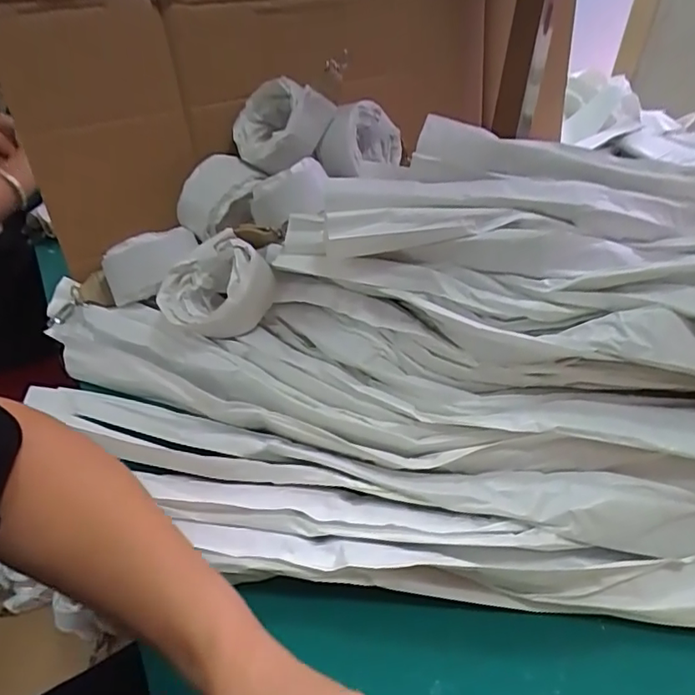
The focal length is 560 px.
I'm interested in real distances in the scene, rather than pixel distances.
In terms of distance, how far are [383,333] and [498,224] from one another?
13.9cm

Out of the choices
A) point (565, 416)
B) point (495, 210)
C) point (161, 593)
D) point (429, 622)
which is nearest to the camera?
point (161, 593)

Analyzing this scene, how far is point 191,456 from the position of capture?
0.450 metres

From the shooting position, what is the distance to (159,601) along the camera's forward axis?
0.903ft

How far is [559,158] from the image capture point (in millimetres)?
519

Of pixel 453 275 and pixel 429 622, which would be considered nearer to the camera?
pixel 429 622

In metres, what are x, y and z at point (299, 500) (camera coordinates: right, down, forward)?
(-0.037, 0.118, 0.428)

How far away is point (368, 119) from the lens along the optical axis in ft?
2.058

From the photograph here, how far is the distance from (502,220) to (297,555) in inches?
12.62

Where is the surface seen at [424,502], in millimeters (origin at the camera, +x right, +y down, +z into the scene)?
(60, 120, 431)

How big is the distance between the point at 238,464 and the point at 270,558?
0.284 ft

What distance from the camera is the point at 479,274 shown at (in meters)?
0.496

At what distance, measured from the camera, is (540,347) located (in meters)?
0.442

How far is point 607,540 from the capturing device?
0.411 meters

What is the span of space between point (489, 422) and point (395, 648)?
176 millimetres

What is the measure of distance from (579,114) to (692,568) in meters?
0.844

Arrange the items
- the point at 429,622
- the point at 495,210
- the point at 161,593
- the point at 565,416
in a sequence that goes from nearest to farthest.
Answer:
the point at 161,593 < the point at 429,622 < the point at 565,416 < the point at 495,210

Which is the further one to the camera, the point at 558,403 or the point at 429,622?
the point at 558,403

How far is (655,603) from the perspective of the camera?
381mm

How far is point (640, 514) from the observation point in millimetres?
411

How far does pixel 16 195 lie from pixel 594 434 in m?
0.859

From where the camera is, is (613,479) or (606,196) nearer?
(613,479)

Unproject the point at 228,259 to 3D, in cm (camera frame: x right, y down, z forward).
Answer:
(-12.0, -8.9, 56.1)
